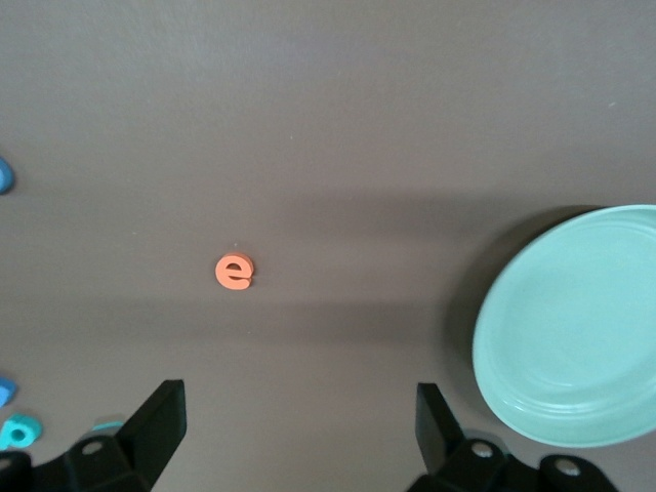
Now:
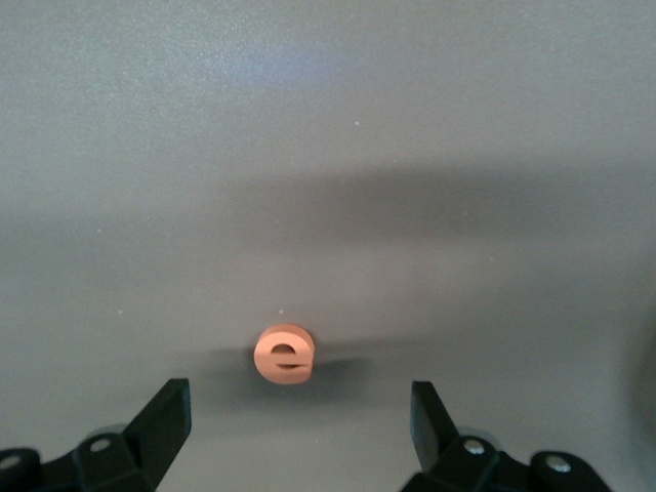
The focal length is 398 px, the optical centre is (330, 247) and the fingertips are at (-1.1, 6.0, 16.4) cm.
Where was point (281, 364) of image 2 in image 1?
[231, 276]
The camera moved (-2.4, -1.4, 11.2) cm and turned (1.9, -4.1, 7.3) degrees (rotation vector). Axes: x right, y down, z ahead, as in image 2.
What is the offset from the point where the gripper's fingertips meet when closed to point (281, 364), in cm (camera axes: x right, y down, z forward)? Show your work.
Match in image 1: (231, 276)
Lens distortion: small
Corrected for the turn = (231, 276) rotated by (-1.9, 4.1, -7.3) degrees = (266, 299)
Parallax in y = 299 − 364 = -65 px
Pixels from centre = 299 − 247 = 52 px
Depth = (focal length × move down − pixels from centre × move ahead) ÷ parallax = (398 × (-1.4) − 52 × 11.2) ÷ (-65) = (-557.2 − 582.4) ÷ (-65) = -1139.6 ÷ (-65) = 17.5 cm
Right of the camera = (x − centre x) × depth ÷ focal length = (281 − 330) × 17.5 ÷ 398 = -2.2 cm
Down from the camera = (y − centre y) × depth ÷ focal length = (364 − 247) × 17.5 ÷ 398 = 5.1 cm
From the fingertips = (right, down, depth) − fingertips = (-2.2, 5.1, 17.5) − (-1.1, 6.0, 16.4) = (-1.1, -0.9, 1.1) cm
Is that point where the fingertips would close? maybe
